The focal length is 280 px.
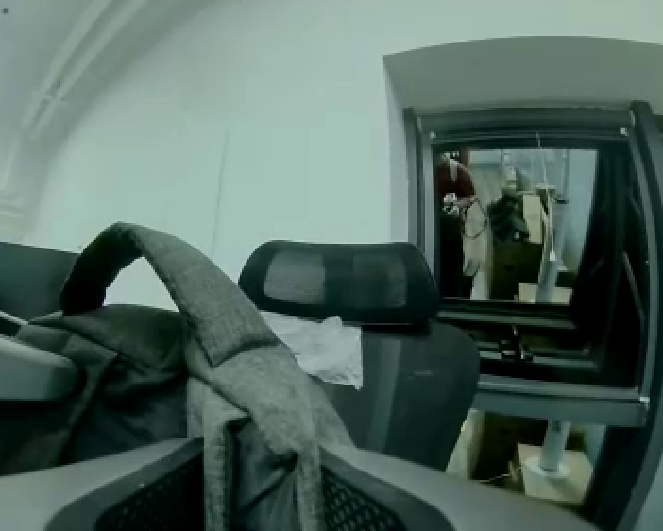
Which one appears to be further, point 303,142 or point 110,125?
point 110,125

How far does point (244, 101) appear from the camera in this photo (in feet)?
3.29

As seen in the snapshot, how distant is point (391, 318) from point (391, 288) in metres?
0.06

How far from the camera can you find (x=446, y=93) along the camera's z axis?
0.92 m

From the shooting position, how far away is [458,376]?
1.520 feet

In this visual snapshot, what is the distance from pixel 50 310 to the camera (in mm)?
738

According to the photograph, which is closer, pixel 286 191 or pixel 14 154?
pixel 286 191

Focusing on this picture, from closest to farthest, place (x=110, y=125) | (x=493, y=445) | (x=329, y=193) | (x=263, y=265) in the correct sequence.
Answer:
1. (x=263, y=265)
2. (x=329, y=193)
3. (x=110, y=125)
4. (x=493, y=445)

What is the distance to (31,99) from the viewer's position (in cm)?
178.1

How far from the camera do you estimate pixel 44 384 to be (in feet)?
0.30

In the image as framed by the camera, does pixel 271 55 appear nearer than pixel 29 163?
Yes

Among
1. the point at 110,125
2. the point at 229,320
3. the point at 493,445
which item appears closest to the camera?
the point at 229,320

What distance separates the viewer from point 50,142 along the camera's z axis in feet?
7.99

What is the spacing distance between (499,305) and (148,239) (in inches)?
61.55

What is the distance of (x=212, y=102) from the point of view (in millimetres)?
1095

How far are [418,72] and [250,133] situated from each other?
0.59 m

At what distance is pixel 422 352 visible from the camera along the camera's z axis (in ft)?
1.60

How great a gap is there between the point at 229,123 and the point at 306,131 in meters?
0.38

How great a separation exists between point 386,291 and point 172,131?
50.90 inches

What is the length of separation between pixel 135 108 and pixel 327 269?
1.83 metres

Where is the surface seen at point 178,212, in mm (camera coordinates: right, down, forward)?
(-621, -236, 1070)

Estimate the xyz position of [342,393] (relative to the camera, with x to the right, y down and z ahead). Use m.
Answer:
(0.026, 0.218, 0.465)

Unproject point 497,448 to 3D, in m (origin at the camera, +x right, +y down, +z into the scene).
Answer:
(1.353, 1.335, 1.884)
